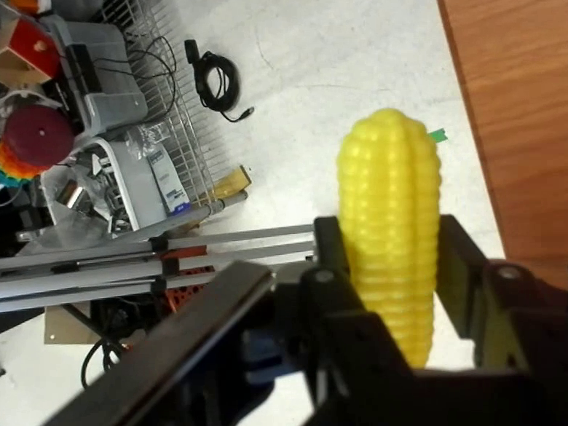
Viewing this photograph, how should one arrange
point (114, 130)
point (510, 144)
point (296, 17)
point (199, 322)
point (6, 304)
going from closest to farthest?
point (199, 322), point (510, 144), point (6, 304), point (296, 17), point (114, 130)

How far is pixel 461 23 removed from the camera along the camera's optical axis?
254 mm

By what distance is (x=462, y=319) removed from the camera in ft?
0.468

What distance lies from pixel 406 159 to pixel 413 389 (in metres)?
0.078

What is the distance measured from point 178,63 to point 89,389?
1.407m

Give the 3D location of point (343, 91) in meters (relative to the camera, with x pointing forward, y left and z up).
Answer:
(1.146, -0.129, 0.264)

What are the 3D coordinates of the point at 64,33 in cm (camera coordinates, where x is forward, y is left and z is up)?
(124.1, 50.9, 41.9)

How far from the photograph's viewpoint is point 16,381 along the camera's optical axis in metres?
2.785

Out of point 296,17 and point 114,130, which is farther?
point 114,130

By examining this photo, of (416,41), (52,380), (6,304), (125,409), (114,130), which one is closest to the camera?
(125,409)

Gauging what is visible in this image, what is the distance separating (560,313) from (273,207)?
1251mm

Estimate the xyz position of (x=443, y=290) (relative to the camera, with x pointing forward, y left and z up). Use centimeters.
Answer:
(15.9, -4.8, -2.3)

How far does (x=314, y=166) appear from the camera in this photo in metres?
1.245

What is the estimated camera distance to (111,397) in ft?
0.296

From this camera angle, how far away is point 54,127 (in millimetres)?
1219

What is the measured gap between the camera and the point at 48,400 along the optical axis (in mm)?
2618

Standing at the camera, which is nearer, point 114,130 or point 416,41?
point 416,41

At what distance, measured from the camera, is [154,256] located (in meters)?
0.984

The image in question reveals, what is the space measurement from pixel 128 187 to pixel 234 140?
0.285m

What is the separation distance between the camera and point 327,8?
111.6 cm

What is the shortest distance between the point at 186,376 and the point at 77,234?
4.612ft

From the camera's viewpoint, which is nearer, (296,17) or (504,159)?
(504,159)

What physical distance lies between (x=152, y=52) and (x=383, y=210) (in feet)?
4.570
